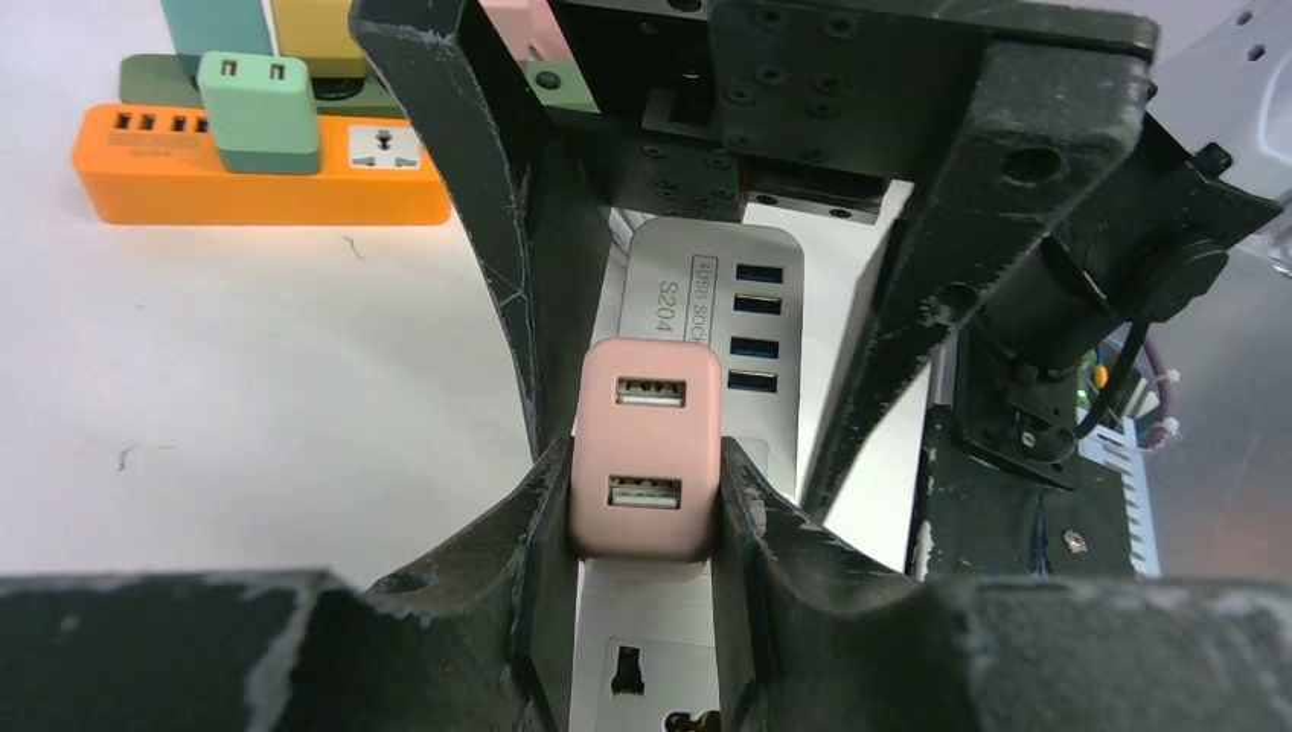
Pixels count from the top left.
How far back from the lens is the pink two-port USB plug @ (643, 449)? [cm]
Its depth is about 11.2 cm.
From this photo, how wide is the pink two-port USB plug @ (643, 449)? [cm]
roughly 2.5 cm
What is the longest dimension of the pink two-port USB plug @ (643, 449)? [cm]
It's 3.8 cm long.
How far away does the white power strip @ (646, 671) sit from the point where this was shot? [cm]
Somewhere near 14.7 cm.
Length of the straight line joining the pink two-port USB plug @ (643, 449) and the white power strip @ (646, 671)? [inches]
Roughly 2.5 in.
